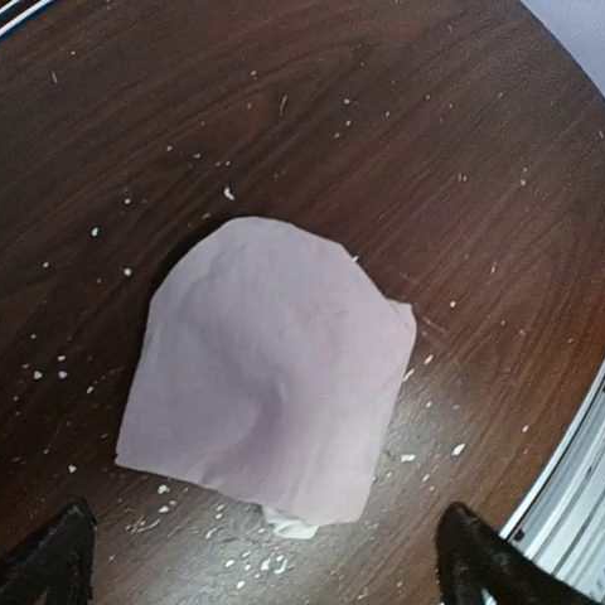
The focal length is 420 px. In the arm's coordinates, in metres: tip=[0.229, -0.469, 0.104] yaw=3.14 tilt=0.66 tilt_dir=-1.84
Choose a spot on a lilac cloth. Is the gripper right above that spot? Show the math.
Lilac cloth: at (277, 349)
Spot straight below the gripper: (232, 480)
Offset right in the image ~ 0.017 m
Offset up in the image ~ 0.052 m
Image right, in the arm's axes = (cos(yaw), sin(yaw)) = (cos(3.14), sin(3.14)) = (-1.000, 0.002)
Image up, in the arm's axes = (-sin(yaw), cos(yaw)) = (-0.002, -1.000)
Move = offset right * image right + offset up * image up = 0.017 * (-1.000, 0.002) + 0.052 * (-0.002, -1.000) = (-0.017, -0.052) m
Goal = tip + move = (0.229, -0.469) + (-0.017, -0.052) = (0.212, -0.521) m
Distance to move = sqrt((-0.017)**2 + (-0.052)**2) = 0.055 m
Lined up (within 0.02 m)? 0.055 >= 0.02, so no
